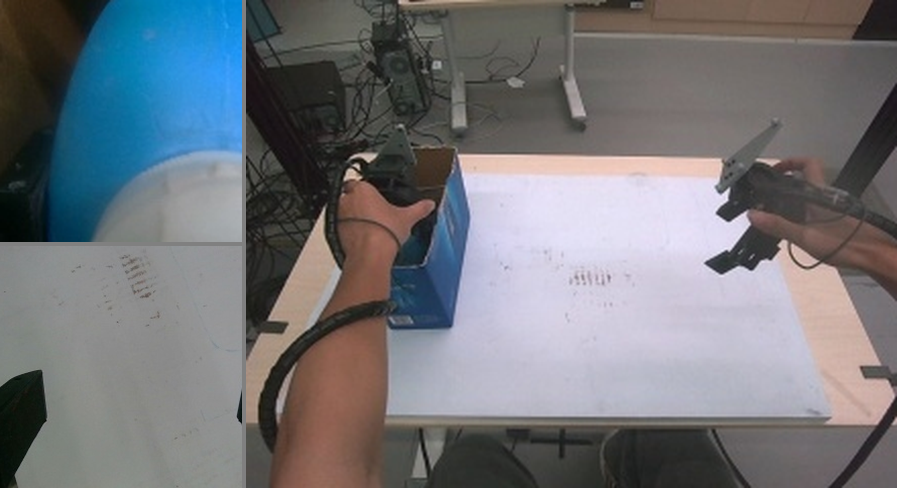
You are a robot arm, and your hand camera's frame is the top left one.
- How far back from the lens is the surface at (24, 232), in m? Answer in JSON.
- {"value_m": 0.076}
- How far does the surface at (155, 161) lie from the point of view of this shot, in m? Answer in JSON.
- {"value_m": 0.069}
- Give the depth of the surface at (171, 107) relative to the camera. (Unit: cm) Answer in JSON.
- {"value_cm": 6.9}
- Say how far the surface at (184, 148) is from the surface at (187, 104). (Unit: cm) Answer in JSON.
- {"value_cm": 0.8}
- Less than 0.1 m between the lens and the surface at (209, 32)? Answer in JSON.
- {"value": true}
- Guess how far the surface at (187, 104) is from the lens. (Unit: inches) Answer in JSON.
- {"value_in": 2.7}
